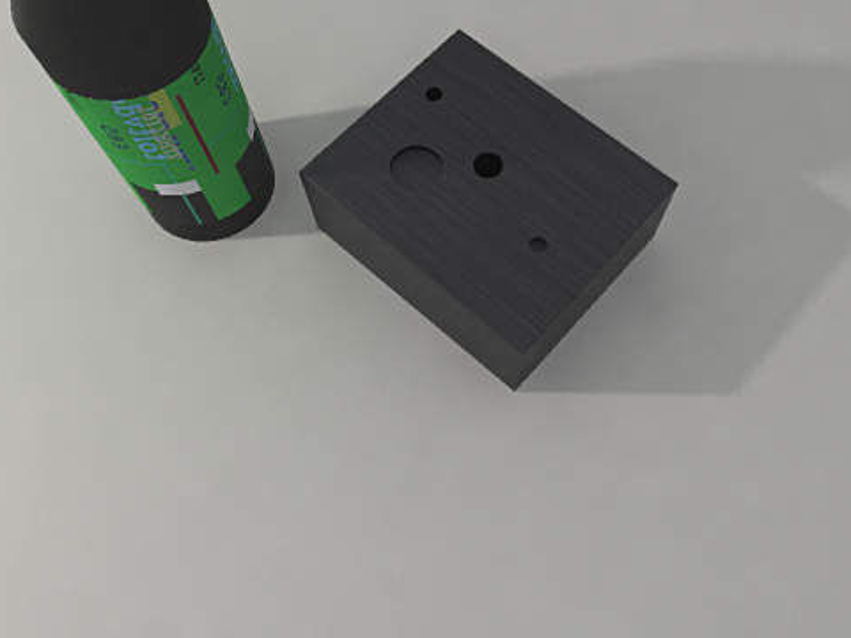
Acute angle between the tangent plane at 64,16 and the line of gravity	25 deg
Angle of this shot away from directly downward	22 deg
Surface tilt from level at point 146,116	90 deg
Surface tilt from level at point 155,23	65 deg
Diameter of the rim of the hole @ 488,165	1 cm
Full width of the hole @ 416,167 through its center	2 cm
